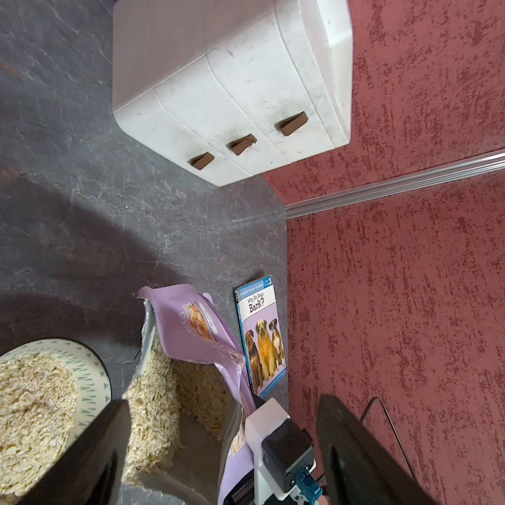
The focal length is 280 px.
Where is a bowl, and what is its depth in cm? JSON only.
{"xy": [82, 362], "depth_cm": 24.6}
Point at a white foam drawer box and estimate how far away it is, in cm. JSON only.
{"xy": [231, 74], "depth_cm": 30.2}
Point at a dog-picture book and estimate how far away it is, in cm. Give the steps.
Pixel: (259, 320)
Endpoints: (252, 282), (270, 390)
Apparent span = √((270 − 252)² + (390 − 282)²) = 109 px
Actual span ≈ 23.1 cm
Depth = focal length × actual span ÷ apparent span = 280 × 23.1 ÷ 109 = 59.3 cm
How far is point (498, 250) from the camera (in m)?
0.660
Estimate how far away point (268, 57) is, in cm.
28.3
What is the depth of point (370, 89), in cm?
57.8
